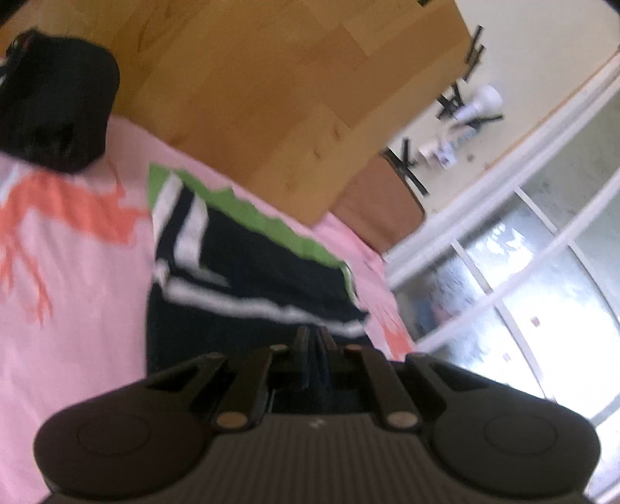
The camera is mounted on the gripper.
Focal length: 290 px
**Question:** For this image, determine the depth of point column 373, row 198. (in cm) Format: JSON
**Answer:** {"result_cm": 64.7}

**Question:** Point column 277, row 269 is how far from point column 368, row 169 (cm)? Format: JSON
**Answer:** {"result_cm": 36.5}

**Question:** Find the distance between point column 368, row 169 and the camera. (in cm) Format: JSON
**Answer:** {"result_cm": 57.8}

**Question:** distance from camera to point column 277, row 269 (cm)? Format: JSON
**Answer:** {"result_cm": 31.9}

